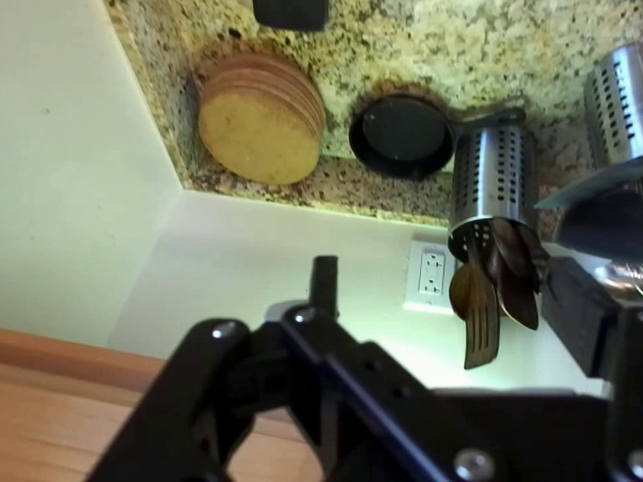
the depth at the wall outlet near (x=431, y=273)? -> Approximately 0.701 m
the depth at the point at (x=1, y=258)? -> Approximately 0.496 m
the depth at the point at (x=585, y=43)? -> Approximately 0.571 m
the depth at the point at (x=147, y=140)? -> Approximately 0.709 m
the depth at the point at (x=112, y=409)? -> Approximately 0.290 m
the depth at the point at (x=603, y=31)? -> Approximately 0.554 m
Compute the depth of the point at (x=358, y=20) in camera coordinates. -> Approximately 0.621 m
